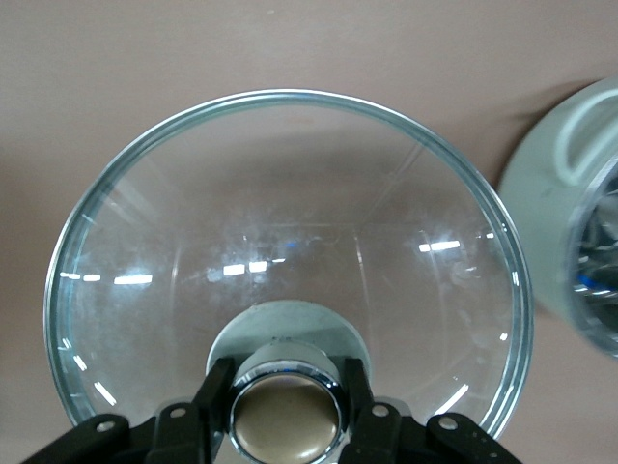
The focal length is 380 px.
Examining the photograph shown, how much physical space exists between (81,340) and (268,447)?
13.1 centimetres

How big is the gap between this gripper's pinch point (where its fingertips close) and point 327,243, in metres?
0.182

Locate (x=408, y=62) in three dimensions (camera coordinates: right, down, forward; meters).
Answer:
(0.091, -0.164, 0.350)

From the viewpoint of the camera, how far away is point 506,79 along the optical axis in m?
0.355

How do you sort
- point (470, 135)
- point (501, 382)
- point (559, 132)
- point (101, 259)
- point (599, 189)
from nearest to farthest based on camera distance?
1. point (501, 382)
2. point (101, 259)
3. point (599, 189)
4. point (559, 132)
5. point (470, 135)

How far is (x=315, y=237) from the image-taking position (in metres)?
0.328

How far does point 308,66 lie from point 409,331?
271mm

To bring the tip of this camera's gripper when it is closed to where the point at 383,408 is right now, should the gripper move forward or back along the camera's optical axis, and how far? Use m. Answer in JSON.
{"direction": "back", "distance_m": 0.049}

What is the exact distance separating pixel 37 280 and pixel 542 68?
583mm

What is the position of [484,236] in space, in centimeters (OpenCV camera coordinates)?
(9.3, 0.0, 20.1)

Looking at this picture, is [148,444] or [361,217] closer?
[148,444]

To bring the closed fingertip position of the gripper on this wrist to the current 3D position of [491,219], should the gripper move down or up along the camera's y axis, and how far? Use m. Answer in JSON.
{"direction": "up", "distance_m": 0.071}

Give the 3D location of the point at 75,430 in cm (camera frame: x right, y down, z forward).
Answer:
(-6.7, 5.5, 10.5)

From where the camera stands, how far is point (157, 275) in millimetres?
312

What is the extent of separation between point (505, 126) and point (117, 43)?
1.249ft

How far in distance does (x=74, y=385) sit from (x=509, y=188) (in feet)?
1.238

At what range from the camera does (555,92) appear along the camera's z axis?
1.177ft

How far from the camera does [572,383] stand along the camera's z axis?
0.481 meters

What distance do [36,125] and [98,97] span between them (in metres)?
0.073

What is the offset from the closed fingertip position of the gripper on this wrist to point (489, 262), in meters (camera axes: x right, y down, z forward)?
(0.107, -0.048, 0.039)

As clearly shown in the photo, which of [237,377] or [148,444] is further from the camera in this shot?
[237,377]

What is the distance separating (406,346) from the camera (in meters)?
0.375

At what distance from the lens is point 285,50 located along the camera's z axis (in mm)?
347

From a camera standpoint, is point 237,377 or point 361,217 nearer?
point 237,377

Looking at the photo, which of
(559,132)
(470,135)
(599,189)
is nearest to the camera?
(599,189)

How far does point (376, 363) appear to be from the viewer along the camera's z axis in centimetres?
38.6

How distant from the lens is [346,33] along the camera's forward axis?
0.342 m
